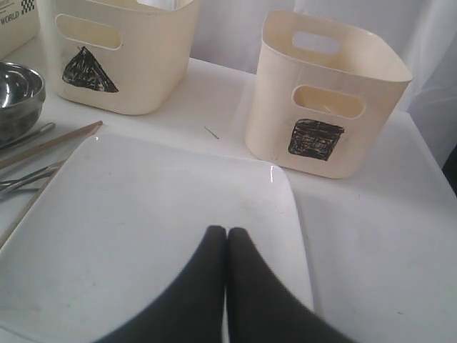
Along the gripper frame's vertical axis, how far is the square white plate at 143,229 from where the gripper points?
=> 7.5 cm down
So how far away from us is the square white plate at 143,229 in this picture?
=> 27.3 cm
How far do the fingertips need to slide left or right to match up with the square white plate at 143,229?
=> 6.3 cm to the left
